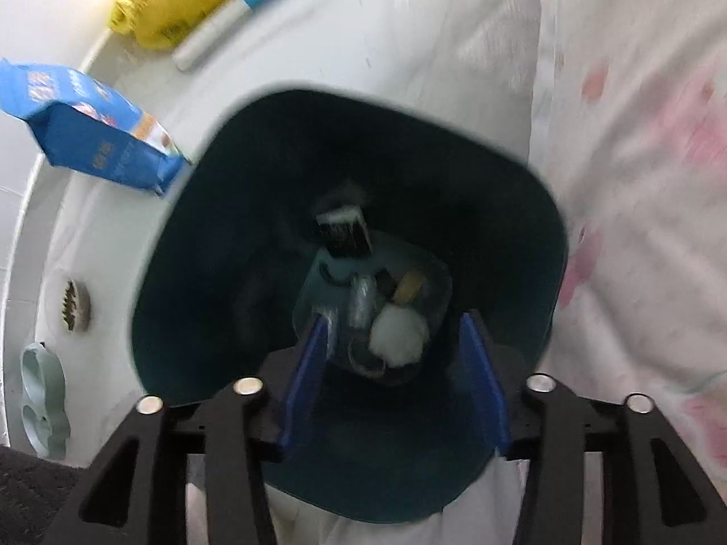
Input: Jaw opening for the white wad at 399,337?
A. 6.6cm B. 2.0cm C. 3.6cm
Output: A
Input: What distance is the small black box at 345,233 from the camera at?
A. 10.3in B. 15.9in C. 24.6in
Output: B
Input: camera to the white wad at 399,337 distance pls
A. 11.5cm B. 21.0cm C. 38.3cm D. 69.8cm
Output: C
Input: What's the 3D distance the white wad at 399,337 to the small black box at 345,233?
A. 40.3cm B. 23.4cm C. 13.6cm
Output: C
